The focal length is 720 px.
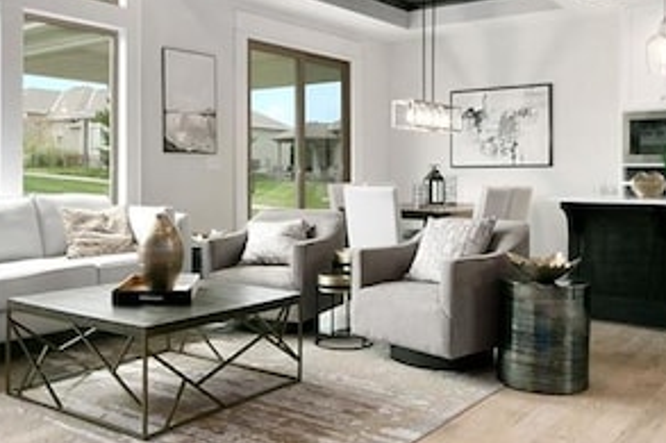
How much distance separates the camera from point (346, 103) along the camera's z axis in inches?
324

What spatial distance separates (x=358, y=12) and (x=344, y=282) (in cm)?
378

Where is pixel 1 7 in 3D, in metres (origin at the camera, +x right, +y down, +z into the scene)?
(-2.30, -1.49, 4.89)

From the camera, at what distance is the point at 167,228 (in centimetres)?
340

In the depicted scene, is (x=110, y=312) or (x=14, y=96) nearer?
(x=110, y=312)

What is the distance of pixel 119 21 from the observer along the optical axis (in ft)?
18.3

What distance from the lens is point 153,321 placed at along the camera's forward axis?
295cm

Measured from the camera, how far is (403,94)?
336 inches

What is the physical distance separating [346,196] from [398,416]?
2.23 meters

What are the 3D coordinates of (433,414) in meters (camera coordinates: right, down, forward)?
(0.44, 0.84, 3.24)

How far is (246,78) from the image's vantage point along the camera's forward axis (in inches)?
261

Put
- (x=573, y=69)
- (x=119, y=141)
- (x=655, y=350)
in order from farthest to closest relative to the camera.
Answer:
1. (x=573, y=69)
2. (x=119, y=141)
3. (x=655, y=350)

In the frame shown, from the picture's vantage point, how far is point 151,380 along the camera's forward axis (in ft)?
12.2

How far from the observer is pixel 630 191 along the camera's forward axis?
6.61 meters

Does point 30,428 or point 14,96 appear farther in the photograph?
point 14,96

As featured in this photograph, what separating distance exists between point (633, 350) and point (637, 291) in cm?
75

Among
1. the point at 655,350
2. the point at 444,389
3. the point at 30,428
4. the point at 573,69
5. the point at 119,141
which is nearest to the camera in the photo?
the point at 30,428

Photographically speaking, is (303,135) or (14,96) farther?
(303,135)

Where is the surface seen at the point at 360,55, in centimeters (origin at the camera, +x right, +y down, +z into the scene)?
(32, -193, 819)

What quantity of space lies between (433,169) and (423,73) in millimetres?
1368

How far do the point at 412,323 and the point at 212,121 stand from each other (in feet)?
10.4

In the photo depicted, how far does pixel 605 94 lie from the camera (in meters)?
7.03

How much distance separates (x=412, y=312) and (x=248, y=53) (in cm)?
375
